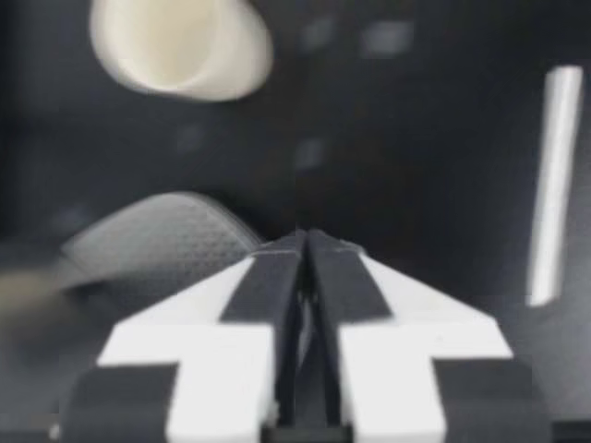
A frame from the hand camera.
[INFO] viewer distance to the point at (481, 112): 0.350 meters
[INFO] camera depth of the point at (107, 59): 0.421 meters
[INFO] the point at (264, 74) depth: 0.386 meters
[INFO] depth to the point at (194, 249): 0.370 meters
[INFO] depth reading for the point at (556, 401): 0.352 meters
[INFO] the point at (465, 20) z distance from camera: 0.348 meters
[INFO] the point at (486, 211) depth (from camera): 0.354 meters
